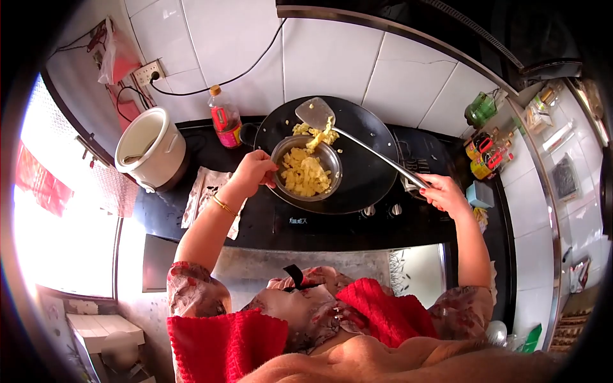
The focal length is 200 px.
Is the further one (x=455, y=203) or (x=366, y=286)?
(x=455, y=203)

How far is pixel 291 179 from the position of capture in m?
0.456

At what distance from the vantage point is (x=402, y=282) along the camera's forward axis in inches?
41.53

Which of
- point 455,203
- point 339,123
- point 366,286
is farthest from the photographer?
point 339,123

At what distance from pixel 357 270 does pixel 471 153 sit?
1.117 m

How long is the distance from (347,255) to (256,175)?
1192 mm

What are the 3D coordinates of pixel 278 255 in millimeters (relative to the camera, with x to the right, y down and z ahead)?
(-279, 472, 1361)

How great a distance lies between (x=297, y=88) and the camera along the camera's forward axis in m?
0.643

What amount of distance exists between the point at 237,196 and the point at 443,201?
40.4cm

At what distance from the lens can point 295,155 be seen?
0.474 metres

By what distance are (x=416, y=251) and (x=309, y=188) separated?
803 mm

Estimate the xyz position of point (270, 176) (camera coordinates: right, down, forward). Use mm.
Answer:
(-102, -32, 419)

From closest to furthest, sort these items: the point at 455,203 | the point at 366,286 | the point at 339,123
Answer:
the point at 366,286
the point at 455,203
the point at 339,123

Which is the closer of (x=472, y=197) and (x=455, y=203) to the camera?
(x=455, y=203)

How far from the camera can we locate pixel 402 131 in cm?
78.3

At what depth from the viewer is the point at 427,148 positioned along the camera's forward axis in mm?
732

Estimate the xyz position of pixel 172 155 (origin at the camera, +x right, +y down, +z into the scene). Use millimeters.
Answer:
(-493, -120, 530)

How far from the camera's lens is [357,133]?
649 mm

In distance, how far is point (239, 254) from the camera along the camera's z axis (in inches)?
51.87

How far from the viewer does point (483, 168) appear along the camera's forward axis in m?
0.719

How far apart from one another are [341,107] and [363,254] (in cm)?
112.3

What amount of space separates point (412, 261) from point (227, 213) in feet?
3.323
